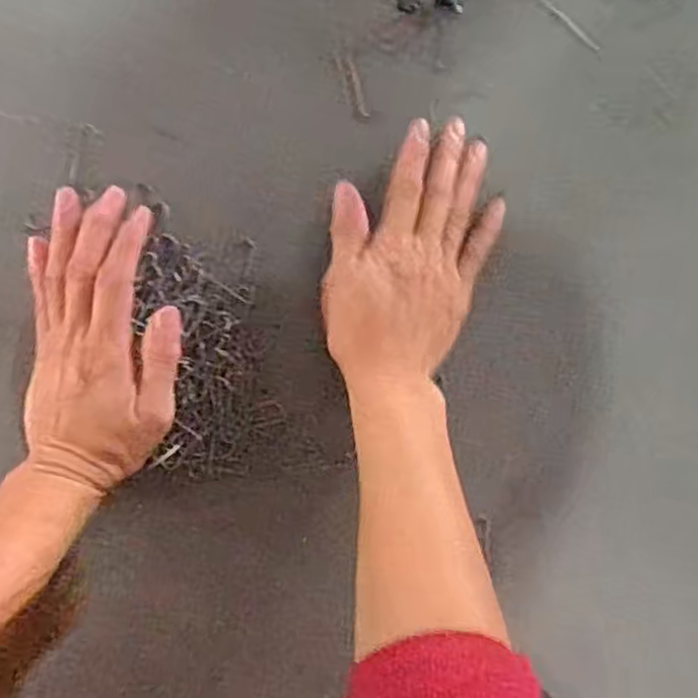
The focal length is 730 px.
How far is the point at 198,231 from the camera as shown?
41.4 centimetres

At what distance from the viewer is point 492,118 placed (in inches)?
17.20

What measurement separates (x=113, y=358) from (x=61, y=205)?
85mm

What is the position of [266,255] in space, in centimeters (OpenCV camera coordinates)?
(-4.7, -5.4, 41.6)

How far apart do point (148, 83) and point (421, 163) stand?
0.162 meters

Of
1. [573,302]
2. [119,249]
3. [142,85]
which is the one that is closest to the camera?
[119,249]

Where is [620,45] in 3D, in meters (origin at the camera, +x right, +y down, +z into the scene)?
(0.166, -0.186, 0.437)

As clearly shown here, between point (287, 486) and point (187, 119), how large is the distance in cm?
22.1

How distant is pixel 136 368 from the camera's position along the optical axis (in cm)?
37.0

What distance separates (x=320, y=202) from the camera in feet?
1.368

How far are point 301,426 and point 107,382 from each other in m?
0.116

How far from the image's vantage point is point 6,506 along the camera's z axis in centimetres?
34.7

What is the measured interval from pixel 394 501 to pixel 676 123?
29.5cm

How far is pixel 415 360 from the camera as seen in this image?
0.392m

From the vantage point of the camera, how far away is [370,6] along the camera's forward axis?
418 mm

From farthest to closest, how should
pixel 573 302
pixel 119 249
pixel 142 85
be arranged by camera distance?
pixel 573 302 > pixel 142 85 > pixel 119 249

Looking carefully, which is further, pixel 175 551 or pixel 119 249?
pixel 175 551

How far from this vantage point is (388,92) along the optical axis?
16.54 inches

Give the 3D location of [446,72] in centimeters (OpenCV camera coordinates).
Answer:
(5.8, -16.4, 42.6)

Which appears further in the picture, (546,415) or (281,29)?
(546,415)

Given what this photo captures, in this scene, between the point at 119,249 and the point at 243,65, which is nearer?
the point at 119,249

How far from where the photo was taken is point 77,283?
0.369m

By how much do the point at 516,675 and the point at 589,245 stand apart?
0.865 feet
